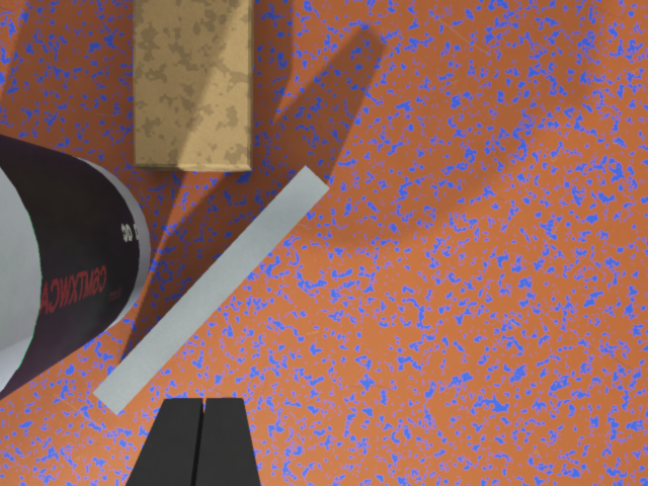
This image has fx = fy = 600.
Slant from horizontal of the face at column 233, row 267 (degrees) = 0
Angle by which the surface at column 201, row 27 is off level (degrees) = 0
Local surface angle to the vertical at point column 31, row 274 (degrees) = 0
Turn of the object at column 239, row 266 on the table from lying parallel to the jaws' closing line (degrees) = 47
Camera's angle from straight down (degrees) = 5
